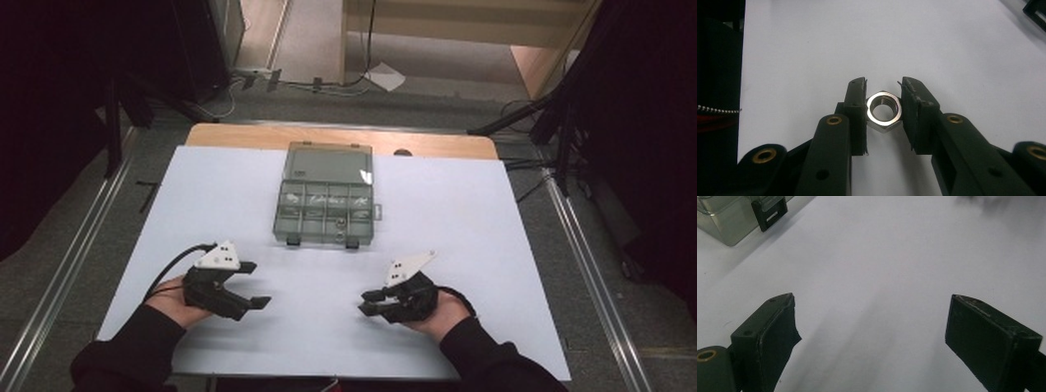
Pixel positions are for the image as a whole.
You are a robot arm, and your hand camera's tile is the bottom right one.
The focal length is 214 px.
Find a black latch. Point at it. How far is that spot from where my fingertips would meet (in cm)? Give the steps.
Where the fingertips would meet: pixel (868, 307), depth ≈ 11.2 cm
Black latch: pixel (770, 210), depth ≈ 15.1 cm
Ahead = object depth - fingertip depth = 15.1 - 11.2 = 3.9 cm
Right of the fingertips ≈ -6.6 cm
Down from the fingertips ≈ -6.9 cm
Distance = sqrt(ahead^2 + right^2 + down^2) = sqrt(3.9^2 + (-6.6)^2 + (-6.9)^2) = 10.3 cm
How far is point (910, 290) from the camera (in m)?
0.157
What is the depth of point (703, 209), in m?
0.122
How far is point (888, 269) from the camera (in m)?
0.162
